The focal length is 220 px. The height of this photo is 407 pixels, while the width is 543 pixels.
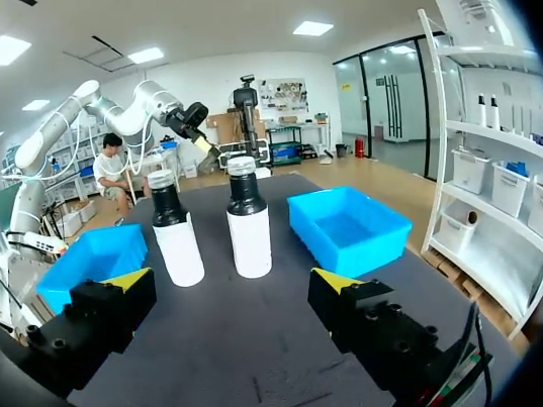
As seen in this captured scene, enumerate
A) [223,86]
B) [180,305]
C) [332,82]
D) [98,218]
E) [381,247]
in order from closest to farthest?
[180,305] → [381,247] → [98,218] → [223,86] → [332,82]

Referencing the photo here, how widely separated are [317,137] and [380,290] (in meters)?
4.99

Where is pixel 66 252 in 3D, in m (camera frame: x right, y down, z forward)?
(-0.408, 0.108, 0.274)

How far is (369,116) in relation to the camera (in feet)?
12.54

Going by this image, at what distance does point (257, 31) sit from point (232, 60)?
43.39 inches

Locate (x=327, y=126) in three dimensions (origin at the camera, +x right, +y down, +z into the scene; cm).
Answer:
(132.0, -174.1, 459.9)

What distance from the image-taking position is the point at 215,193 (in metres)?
0.76

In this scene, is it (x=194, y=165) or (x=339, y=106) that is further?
(x=339, y=106)

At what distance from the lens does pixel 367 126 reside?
155.65 inches

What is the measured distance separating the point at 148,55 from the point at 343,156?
4.35 metres

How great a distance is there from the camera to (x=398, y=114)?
10.125 ft

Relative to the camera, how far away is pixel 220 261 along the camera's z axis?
1.304ft

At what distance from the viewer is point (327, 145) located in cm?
473.7

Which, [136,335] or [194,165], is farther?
[194,165]

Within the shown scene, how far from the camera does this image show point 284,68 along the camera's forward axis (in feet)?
13.21

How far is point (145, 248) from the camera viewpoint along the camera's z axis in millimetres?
408

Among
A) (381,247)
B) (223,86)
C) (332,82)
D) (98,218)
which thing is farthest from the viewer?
(332,82)

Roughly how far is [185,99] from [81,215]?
300.2cm

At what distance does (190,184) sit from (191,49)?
2625 mm

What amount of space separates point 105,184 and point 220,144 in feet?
8.02

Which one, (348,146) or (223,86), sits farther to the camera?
(348,146)

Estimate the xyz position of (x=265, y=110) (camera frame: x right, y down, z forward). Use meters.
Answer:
(-0.087, -1.987, 4.283)

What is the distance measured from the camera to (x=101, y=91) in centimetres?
309.4
